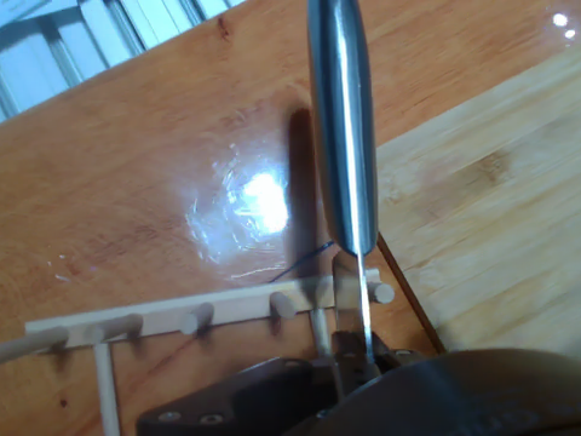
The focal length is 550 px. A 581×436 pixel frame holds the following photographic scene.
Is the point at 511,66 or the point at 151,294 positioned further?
the point at 511,66

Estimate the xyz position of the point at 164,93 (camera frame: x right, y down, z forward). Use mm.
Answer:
(-83, -81, 354)

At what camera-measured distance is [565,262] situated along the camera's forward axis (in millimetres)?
341

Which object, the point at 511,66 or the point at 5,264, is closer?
the point at 5,264

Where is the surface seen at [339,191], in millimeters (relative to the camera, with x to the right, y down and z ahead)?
(16, -8, 179)

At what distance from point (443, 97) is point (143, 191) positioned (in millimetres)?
206

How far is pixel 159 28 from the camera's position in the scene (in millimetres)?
362

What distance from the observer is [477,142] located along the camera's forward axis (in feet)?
1.141

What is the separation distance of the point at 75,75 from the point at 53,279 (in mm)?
133

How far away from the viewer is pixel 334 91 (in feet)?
0.581

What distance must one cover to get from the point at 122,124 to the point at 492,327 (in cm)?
26.2

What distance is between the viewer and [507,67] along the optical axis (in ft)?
1.224

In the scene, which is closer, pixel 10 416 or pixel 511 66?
pixel 10 416

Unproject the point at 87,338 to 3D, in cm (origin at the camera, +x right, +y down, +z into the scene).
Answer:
(-11.9, 7.1, 31.6)

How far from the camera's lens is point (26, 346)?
0.837 feet

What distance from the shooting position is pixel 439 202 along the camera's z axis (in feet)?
1.119

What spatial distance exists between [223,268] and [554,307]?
0.202 m

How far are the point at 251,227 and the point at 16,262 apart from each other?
14.8cm

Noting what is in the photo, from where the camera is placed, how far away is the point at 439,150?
34.6 cm

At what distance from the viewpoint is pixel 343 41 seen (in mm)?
176

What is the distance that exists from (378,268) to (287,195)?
0.239ft
